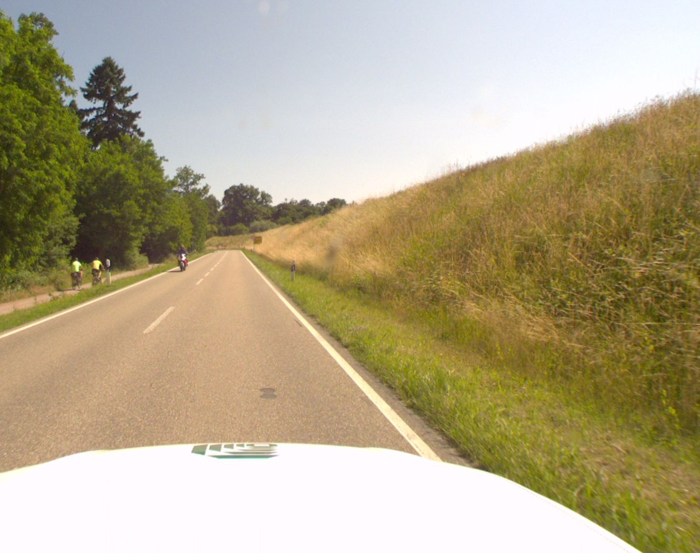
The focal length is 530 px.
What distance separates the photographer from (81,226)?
136 feet

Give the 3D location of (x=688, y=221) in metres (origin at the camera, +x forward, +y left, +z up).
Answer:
(7.71, -4.04, 0.71)

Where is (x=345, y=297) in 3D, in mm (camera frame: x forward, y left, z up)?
(14583, 280, -540)

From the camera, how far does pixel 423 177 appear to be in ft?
87.8

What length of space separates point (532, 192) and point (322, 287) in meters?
7.48

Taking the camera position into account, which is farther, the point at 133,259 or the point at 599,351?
the point at 133,259

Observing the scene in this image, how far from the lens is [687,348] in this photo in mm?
5946

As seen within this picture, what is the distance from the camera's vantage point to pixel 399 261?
16035mm

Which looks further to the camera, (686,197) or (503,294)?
(503,294)

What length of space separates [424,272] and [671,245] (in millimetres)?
7257

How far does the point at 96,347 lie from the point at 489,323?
5749 mm

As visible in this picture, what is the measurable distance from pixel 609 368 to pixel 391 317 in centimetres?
546

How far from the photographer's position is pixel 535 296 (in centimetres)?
867

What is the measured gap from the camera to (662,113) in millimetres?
13025

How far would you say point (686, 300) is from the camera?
20.3 feet

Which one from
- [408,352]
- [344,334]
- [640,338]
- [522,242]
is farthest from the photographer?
[522,242]

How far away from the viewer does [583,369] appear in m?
5.85

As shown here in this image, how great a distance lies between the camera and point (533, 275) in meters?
9.42

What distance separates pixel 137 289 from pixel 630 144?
48.6 feet

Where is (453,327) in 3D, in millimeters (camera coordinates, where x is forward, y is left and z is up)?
(8677, -1444, -745)

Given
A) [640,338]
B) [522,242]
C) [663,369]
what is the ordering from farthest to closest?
[522,242]
[640,338]
[663,369]

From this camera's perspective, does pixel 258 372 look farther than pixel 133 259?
No

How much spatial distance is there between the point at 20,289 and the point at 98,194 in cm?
2166
